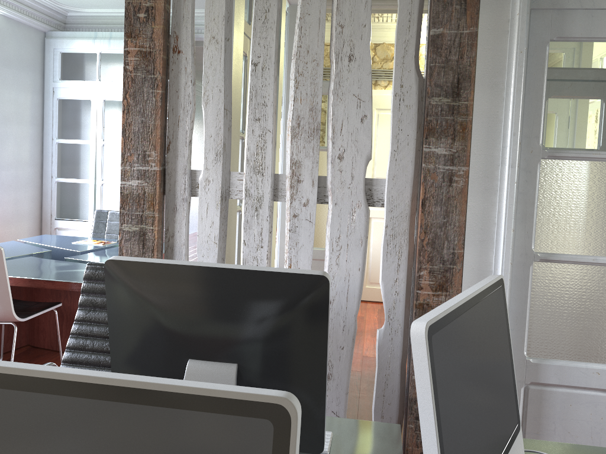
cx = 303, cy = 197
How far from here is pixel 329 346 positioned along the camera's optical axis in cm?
223

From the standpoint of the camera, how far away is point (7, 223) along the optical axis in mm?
5337

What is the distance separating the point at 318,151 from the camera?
2190 millimetres

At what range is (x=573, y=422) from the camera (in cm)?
211

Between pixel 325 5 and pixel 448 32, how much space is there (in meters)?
0.51

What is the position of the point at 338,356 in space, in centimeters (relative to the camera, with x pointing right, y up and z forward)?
(15, -67, 222)

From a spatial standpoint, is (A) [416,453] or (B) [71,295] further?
(B) [71,295]

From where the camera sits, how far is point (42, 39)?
5725 millimetres

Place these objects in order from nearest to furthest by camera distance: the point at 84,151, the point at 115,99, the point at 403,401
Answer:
1. the point at 403,401
2. the point at 115,99
3. the point at 84,151

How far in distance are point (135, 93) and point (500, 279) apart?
5.66ft

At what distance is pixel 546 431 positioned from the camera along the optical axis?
6.98 ft

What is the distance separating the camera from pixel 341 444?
1324 mm

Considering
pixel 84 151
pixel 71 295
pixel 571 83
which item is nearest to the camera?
pixel 571 83

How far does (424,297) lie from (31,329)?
315 cm

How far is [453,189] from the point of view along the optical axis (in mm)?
2078

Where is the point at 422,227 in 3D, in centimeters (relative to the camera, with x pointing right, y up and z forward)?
(48, -12, 210)

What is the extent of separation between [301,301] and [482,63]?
4.63 feet

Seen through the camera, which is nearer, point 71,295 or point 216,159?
point 216,159

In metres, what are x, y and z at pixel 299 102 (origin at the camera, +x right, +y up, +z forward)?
(-0.02, 0.40, 2.19)

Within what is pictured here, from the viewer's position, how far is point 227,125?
225 centimetres

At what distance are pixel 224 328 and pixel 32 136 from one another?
5.42 metres

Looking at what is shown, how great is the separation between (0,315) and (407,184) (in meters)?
2.44

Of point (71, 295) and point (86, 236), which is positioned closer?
point (71, 295)
